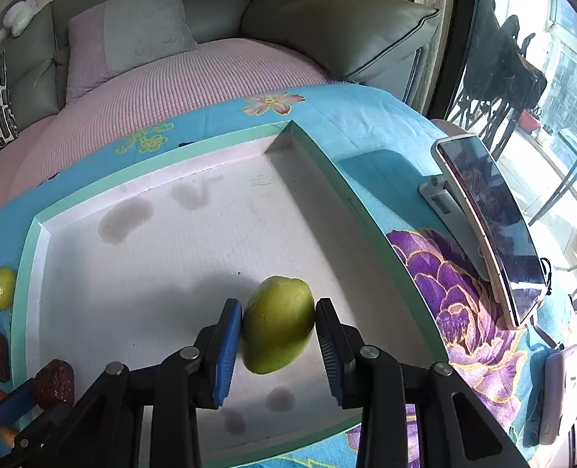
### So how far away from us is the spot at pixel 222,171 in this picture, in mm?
approximately 224 millimetres

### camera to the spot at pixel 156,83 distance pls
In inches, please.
approximately 15 inches

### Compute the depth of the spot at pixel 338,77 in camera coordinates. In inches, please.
approximately 16 inches

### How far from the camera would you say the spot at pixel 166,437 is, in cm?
approximately 4 centimetres

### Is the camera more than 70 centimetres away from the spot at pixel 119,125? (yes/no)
no

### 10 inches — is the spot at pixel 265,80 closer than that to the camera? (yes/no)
no

